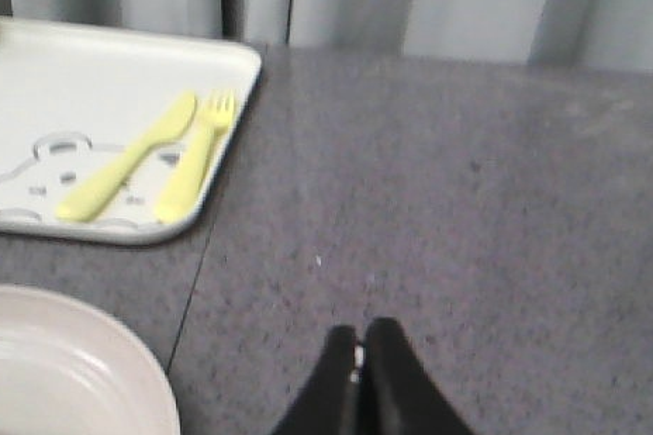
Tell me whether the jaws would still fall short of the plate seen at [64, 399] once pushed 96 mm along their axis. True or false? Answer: true
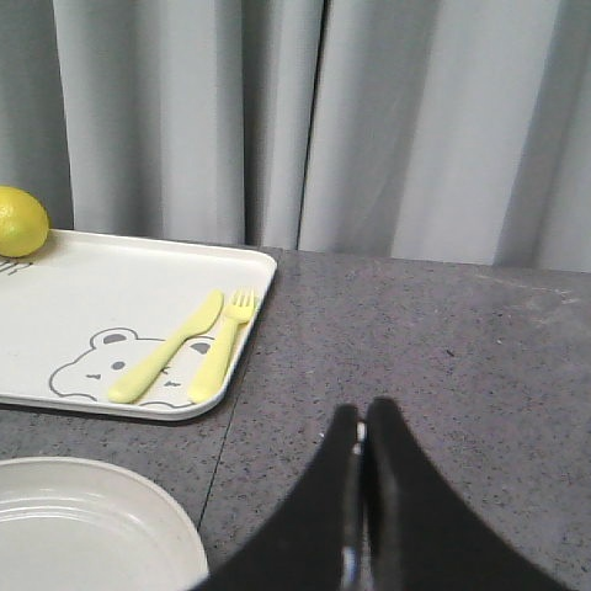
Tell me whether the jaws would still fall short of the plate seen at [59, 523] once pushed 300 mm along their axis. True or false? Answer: false
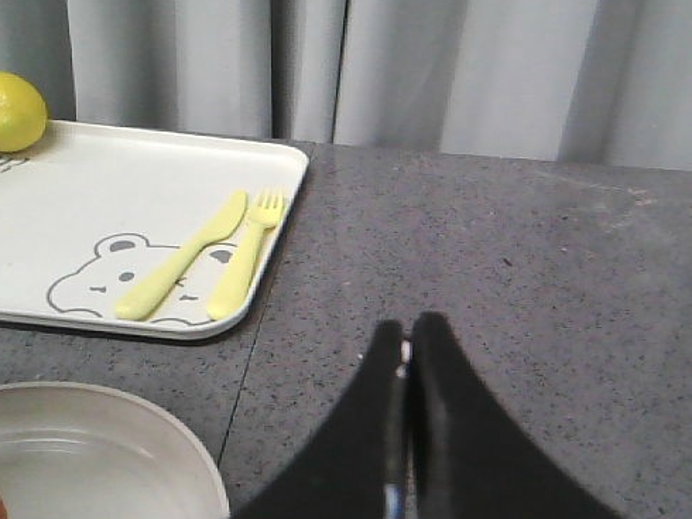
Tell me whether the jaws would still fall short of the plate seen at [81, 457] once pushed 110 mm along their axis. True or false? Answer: true
